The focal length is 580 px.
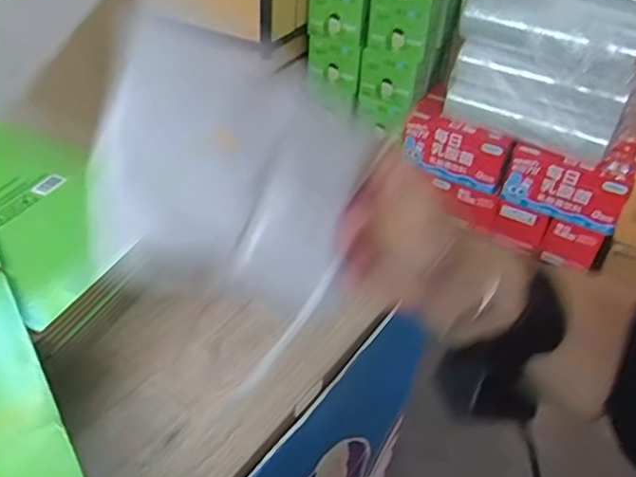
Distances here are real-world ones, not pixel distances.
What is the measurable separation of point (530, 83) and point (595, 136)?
0.858 ft

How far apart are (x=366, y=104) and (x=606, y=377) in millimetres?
1851

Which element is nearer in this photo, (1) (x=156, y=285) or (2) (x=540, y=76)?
(1) (x=156, y=285)

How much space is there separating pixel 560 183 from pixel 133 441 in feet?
5.49

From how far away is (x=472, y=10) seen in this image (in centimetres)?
183.7

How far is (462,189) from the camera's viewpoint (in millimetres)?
2063

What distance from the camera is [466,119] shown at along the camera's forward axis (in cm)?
196.5

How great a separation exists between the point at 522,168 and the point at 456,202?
0.26 metres

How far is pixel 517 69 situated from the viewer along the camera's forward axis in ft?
5.92

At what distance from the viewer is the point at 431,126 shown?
2.02m

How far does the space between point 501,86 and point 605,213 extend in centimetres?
52.1

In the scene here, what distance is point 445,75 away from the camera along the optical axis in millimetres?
2024

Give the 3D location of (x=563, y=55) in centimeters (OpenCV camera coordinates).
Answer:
(71.3, -53.3, 172.6)

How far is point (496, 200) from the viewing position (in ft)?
6.61

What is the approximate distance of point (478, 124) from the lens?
6.408ft

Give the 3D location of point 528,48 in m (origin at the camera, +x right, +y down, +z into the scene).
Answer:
(0.631, -0.570, 1.778)

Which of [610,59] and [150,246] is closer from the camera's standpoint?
[150,246]

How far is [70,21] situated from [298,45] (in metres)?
0.79

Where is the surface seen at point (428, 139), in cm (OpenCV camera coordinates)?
(38.0, -34.0, 202.0)

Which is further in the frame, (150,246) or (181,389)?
(181,389)

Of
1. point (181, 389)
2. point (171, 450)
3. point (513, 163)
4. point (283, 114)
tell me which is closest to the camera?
point (283, 114)

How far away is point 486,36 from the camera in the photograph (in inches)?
72.63

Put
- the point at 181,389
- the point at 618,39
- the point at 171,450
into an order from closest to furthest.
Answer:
the point at 171,450
the point at 181,389
the point at 618,39
